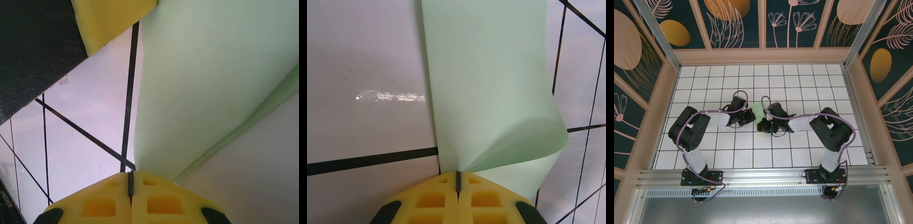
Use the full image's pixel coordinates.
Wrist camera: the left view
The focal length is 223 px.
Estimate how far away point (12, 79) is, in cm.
6.4
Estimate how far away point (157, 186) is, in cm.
7.6
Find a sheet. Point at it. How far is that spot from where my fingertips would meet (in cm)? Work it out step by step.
Where the fingertips would meet: at (131, 185), depth ≈ 9.3 cm
Sheet: at (216, 67), depth ≈ 7.5 cm
Ahead = object depth - fingertip depth = 7.5 - 9.3 = -1.8 cm
Right of the fingertips ≈ 2.9 cm
Down from the fingertips ≈ -4.7 cm
Distance = √(ahead² + right² + down²) = √((-1.8)² + 2.9² + (-4.7)²) = 5.8 cm
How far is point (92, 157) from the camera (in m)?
0.145
